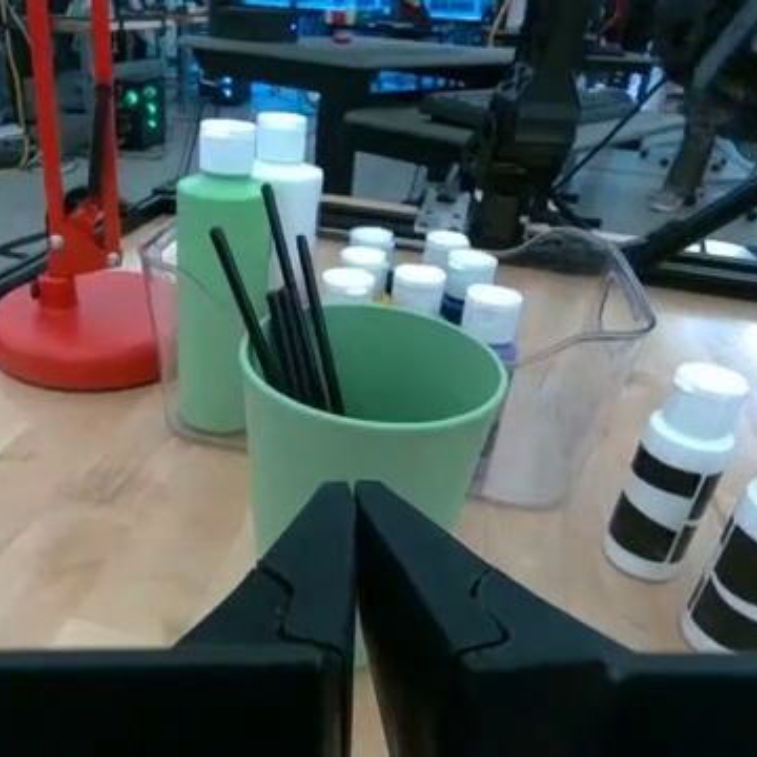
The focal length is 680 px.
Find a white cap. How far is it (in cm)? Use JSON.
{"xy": [226, 133], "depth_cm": 32.8}
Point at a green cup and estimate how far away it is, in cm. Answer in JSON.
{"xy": [421, 375], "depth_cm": 25.6}
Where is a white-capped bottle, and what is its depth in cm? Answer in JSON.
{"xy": [688, 440], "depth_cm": 28.2}
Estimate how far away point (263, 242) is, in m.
0.351
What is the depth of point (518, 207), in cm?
67.3
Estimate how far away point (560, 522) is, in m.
0.348
